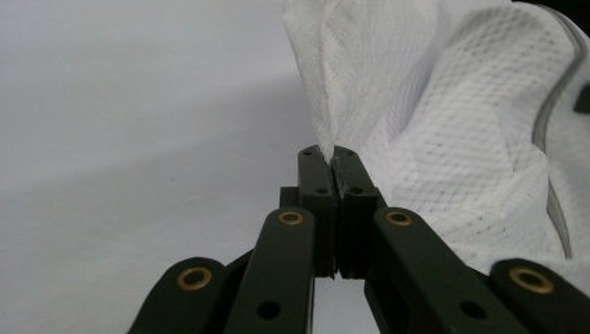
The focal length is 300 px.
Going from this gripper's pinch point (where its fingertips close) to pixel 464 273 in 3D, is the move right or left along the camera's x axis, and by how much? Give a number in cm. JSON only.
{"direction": "right", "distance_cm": 2.1}

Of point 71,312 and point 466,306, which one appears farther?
point 71,312

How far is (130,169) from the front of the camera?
5.30 inches

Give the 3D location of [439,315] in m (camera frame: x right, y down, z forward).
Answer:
(0.023, 0.023, 0.047)

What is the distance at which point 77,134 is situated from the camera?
132 mm

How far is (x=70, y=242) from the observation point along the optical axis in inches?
4.52

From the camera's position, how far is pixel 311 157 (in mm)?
107

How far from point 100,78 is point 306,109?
113 millimetres

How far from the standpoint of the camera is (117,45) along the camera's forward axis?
0.159 m

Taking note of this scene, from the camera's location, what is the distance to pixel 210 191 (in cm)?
14.5

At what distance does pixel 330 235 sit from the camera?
0.268ft

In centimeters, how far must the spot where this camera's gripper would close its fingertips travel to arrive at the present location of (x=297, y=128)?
7.6

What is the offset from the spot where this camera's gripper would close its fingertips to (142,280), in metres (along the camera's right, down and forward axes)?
(-0.071, 0.039, 0.007)

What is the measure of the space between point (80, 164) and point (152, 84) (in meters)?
0.054

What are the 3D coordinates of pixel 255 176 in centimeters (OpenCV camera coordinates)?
(-2.0, 0.5, 15.7)

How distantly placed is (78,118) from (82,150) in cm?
1.6

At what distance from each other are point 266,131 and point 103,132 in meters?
0.080

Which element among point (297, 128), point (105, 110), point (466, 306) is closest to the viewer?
point (466, 306)

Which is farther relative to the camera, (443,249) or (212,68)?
(212,68)

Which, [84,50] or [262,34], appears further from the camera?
[262,34]

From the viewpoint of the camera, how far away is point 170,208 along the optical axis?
0.440 ft

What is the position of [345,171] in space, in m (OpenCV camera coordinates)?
(0.016, 0.002, 0.092)

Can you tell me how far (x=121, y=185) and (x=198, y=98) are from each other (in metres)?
0.061

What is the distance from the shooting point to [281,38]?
0.211 m

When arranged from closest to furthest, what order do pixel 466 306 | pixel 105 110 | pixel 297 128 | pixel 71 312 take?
pixel 466 306
pixel 71 312
pixel 105 110
pixel 297 128

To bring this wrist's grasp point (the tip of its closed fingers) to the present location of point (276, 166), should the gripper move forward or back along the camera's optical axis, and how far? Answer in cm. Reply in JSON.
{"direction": "forward", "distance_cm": 5.3}

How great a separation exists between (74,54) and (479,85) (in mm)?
243
